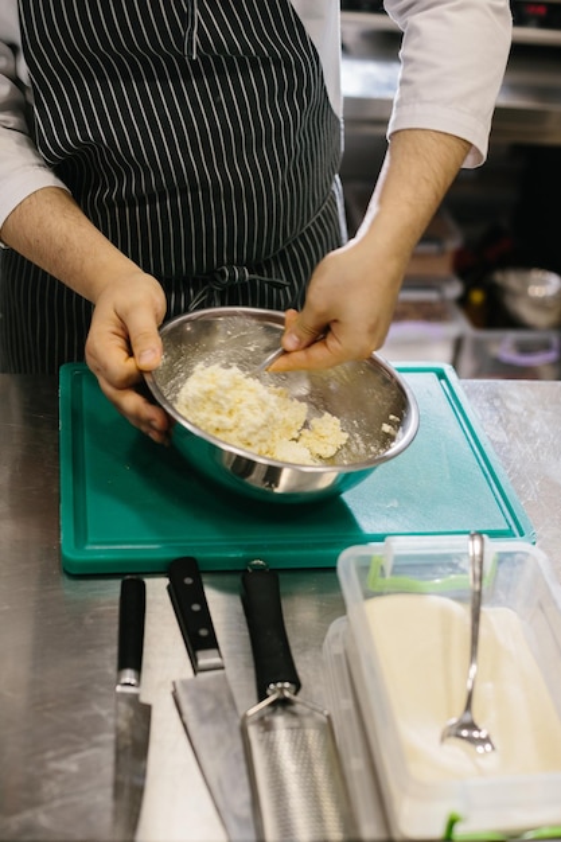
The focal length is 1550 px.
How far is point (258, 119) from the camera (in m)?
1.504
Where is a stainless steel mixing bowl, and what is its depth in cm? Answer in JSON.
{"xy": [322, 392], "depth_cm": 147.5}
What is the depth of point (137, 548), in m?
1.317
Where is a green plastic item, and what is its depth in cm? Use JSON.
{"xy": [229, 529], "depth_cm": 134.9}
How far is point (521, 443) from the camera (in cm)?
153.3
